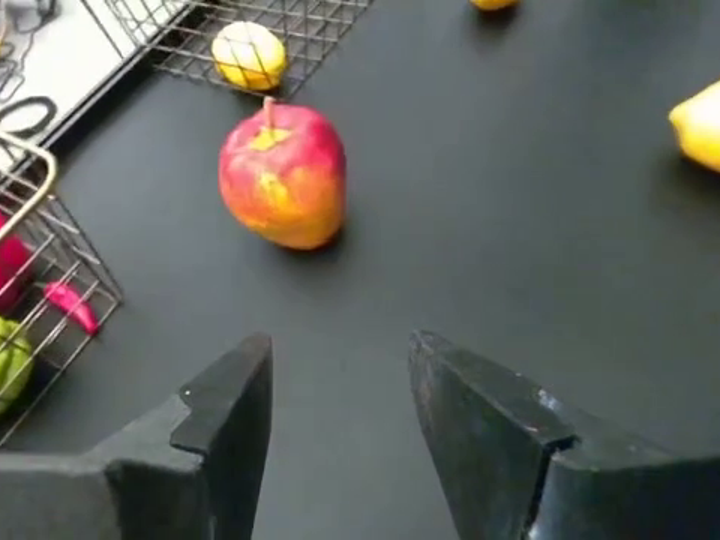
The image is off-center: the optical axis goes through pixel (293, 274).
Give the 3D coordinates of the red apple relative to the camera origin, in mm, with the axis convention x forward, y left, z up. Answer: (264, 6, 65)
